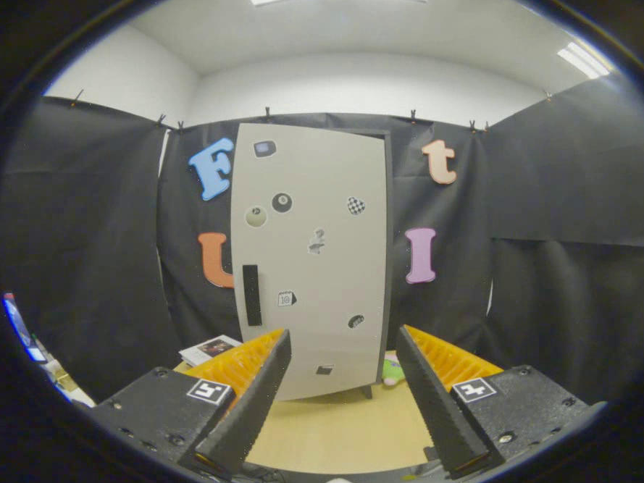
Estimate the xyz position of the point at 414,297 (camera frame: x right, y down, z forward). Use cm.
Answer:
(46.6, 33.1, 108.7)

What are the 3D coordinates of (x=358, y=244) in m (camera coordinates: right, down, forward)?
(0.085, 0.008, 0.536)

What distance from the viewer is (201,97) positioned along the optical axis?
1.223 metres

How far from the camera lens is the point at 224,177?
1.098m

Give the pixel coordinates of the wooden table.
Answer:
(338, 429)

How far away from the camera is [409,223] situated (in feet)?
3.602

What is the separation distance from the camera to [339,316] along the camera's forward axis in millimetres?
533

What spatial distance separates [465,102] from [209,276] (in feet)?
6.620

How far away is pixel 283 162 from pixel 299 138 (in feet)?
0.255

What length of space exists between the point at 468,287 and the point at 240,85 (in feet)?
6.833

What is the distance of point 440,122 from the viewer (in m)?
1.085

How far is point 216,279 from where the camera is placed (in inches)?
42.28

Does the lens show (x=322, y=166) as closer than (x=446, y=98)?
Yes

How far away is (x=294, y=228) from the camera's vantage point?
48.9 centimetres

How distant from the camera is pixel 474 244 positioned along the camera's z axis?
41.75 inches

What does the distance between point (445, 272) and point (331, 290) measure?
0.828m

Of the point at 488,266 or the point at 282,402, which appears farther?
the point at 488,266

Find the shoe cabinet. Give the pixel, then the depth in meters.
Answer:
[312, 266], 0.507 meters
